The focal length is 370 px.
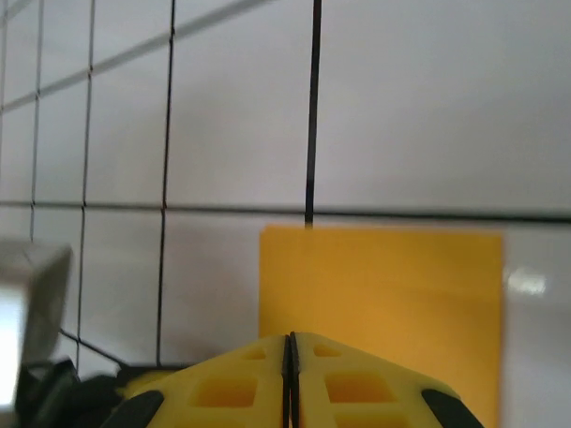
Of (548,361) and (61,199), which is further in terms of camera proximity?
(61,199)

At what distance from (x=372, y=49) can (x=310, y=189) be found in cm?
5.8

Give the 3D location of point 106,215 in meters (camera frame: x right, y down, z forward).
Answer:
(-0.122, 0.001, 0.251)

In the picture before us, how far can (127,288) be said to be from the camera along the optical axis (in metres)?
0.232

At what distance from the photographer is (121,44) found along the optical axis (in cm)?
24.7

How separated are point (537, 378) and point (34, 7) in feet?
1.506

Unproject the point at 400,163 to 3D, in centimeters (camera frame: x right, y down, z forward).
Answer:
(4.0, -1.8, 13.0)

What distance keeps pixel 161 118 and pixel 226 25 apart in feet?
0.215

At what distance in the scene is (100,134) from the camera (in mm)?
260

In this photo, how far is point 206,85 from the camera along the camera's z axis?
194mm

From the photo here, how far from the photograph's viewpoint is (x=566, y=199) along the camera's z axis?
10.2cm

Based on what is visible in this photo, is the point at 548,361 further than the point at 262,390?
Yes

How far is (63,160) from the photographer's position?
296 millimetres

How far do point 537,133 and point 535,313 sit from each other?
5.2 cm

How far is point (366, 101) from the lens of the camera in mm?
139

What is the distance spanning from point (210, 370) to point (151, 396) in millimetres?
12

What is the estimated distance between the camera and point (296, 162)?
157mm

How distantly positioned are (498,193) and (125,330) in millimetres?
221

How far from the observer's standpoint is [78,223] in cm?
27.7

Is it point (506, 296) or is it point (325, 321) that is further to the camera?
point (325, 321)

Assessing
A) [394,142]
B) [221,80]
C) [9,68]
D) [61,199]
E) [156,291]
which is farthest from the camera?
[9,68]

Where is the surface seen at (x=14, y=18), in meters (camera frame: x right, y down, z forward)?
(-0.278, -0.201, 0.376)

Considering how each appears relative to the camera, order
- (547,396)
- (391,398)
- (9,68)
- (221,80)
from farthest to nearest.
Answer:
1. (9,68)
2. (221,80)
3. (547,396)
4. (391,398)
